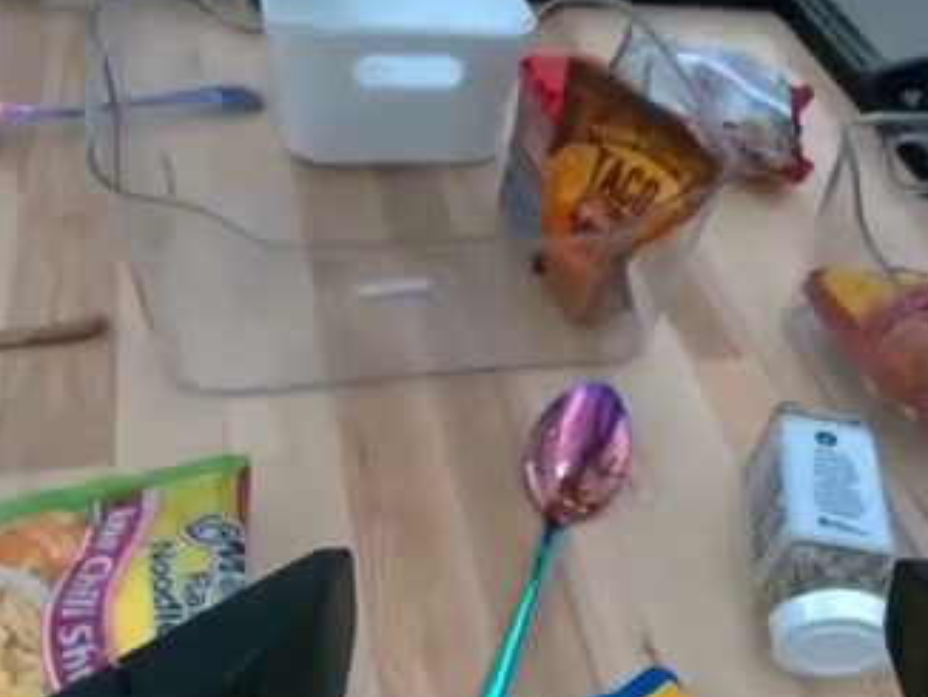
After turning this image 90 degrees to the left, is the jar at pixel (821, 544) in the top or bottom half?
top
Which border of the frame, right or left, lies furthest from the jar?
left
